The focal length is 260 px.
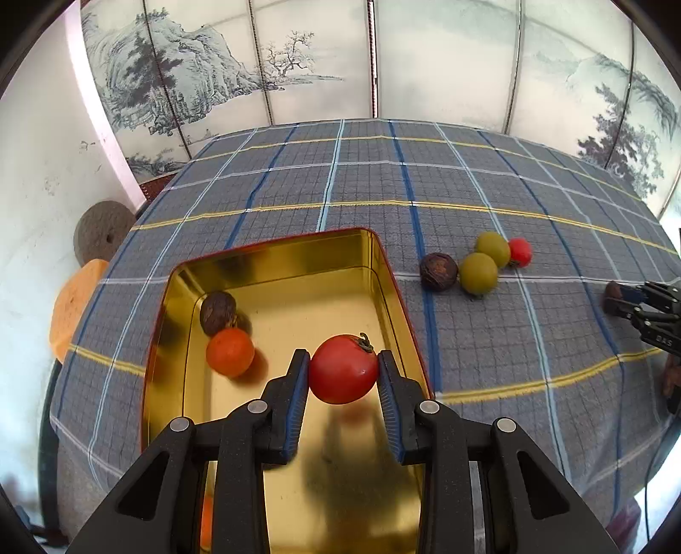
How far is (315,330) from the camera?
0.20 meters

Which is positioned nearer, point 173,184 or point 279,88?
point 173,184

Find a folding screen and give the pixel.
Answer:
(238, 72)

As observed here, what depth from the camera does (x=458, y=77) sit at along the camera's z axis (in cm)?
58.5

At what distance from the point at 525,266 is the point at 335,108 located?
0.89m

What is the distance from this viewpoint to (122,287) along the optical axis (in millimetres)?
253

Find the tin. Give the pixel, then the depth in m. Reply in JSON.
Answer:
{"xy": [385, 272], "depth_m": 0.181}

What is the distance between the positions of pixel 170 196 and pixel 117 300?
22.4 centimetres

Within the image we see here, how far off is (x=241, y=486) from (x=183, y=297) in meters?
0.20

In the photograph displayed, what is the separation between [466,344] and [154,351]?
236 millimetres

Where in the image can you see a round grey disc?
(101, 232)

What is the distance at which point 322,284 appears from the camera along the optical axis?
0.751ft

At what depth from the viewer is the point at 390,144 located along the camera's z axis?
403 mm

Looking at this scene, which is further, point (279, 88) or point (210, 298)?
point (279, 88)

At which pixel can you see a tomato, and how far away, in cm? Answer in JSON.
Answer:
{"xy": [342, 368], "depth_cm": 10.2}

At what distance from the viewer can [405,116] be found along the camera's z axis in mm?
744

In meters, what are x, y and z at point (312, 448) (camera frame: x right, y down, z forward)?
(-0.019, 0.107, 0.151)

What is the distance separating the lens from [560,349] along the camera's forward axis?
0.17 meters

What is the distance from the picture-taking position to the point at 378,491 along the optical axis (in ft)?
0.43

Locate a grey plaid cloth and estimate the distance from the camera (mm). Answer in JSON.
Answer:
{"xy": [468, 179], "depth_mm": 328}

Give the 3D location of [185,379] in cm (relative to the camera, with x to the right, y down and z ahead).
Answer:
(-12.9, 7.6, 18.0)

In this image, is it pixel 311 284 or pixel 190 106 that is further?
pixel 190 106
